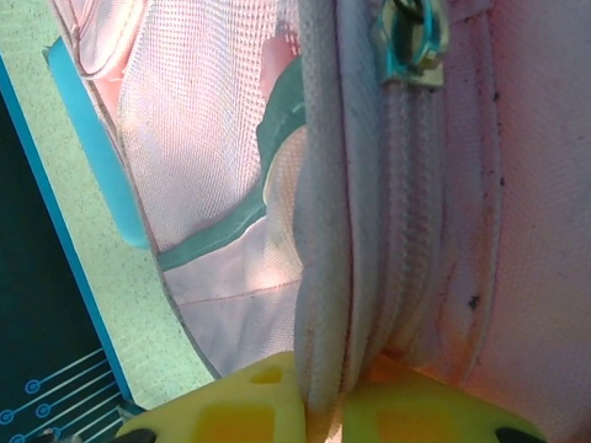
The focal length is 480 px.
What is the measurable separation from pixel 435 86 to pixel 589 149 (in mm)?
31

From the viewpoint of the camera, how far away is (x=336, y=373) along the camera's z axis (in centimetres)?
7.2

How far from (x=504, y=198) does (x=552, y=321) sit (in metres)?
0.025

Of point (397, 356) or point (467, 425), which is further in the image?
point (397, 356)

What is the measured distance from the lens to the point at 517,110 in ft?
0.268

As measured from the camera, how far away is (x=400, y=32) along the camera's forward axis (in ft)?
0.209

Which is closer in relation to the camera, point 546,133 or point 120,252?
point 546,133

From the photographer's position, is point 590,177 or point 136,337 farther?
point 136,337

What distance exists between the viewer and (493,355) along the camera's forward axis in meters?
0.095

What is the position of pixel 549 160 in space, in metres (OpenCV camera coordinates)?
(0.044, -0.011, 0.081)

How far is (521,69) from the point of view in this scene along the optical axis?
0.080m

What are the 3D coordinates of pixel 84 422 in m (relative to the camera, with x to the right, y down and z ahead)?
(-0.298, 0.284, 0.705)

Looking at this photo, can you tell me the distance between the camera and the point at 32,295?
667 millimetres

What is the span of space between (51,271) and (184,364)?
294 millimetres

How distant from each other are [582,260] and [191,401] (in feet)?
0.226

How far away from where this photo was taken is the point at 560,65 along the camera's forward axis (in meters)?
0.076

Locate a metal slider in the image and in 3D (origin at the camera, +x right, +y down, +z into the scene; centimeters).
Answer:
[415,20], at (1.7, -2.8, 6.4)

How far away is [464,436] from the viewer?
0.062 m
